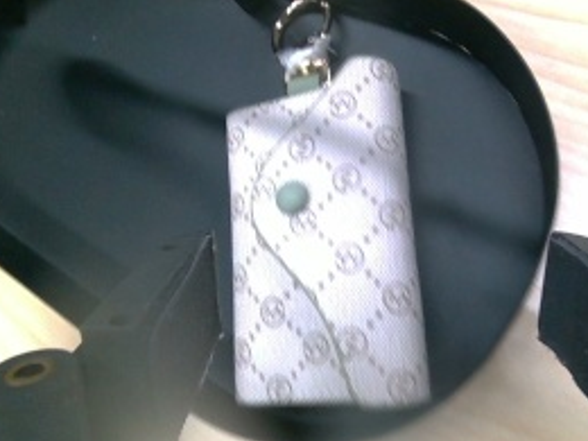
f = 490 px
Jaw opening for the grey monogram-patterned fabric key pouch? Answer: 0.058 metres
What length does the grey monogram-patterned fabric key pouch have? Answer: 0.097 metres
